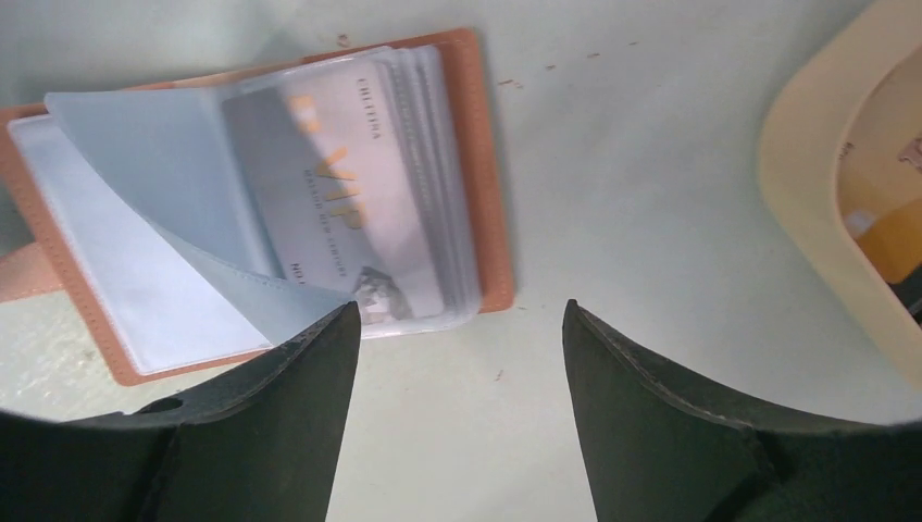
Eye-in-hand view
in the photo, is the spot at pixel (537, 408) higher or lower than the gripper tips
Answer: The spot at pixel (537, 408) is lower in the photo.
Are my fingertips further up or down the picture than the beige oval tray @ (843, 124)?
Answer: In the picture, the fingertips appear further down.
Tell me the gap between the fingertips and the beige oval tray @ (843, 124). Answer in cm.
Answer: Right now, the beige oval tray @ (843, 124) is 12.6 cm from the gripper tips.
